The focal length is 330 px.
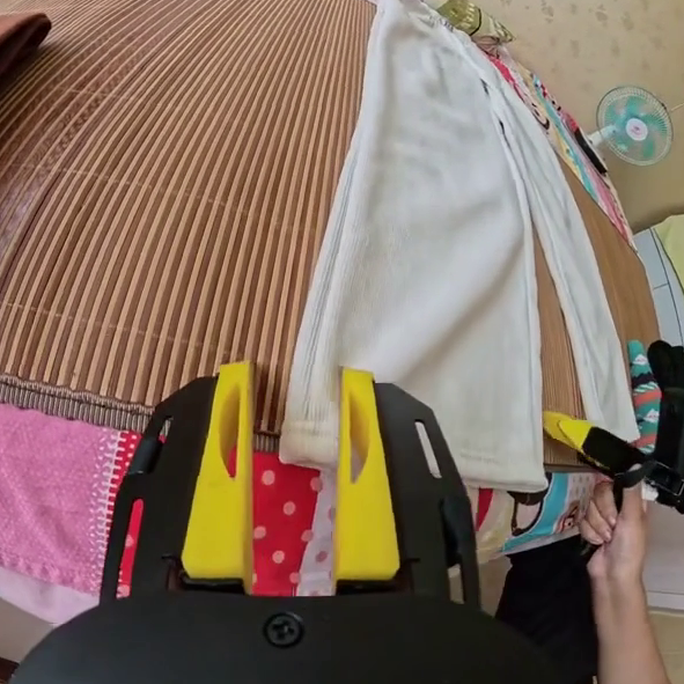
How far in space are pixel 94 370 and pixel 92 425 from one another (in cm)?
3.5

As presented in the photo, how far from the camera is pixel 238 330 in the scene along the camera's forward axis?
219 millimetres

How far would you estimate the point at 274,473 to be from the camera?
0.207m

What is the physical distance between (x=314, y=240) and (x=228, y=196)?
0.079 m

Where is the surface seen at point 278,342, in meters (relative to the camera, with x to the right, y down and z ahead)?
(-0.045, 0.000, 0.230)

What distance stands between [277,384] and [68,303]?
15.3 cm

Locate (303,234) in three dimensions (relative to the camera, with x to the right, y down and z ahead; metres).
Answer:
(-0.030, -0.091, 0.267)

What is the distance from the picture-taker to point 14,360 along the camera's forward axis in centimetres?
14.0

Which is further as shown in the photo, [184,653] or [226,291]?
[226,291]

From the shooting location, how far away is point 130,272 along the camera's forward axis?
0.190 metres

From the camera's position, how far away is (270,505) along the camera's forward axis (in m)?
0.201

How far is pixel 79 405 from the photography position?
15.9 centimetres

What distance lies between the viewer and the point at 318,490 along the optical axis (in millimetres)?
224

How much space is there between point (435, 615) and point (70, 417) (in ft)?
0.717

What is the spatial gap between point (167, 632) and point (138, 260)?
22.0cm

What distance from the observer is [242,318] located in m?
0.222

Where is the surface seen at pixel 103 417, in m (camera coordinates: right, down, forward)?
(-0.148, 0.044, 0.166)

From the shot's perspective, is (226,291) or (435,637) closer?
(435,637)

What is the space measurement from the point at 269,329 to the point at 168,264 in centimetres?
8.6

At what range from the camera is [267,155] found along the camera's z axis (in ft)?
0.854

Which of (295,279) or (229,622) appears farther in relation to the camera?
(295,279)
